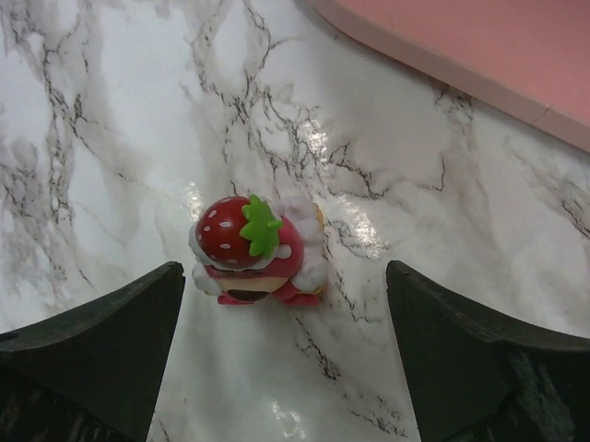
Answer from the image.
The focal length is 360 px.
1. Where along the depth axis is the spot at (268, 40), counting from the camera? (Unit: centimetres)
18.6 cm.
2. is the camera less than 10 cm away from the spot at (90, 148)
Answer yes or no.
No.
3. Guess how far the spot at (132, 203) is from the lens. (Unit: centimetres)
18.3 cm.
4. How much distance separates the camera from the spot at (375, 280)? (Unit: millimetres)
161 mm.
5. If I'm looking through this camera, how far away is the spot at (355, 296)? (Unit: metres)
0.161 m.
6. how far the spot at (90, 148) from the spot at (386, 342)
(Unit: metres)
0.178 m.
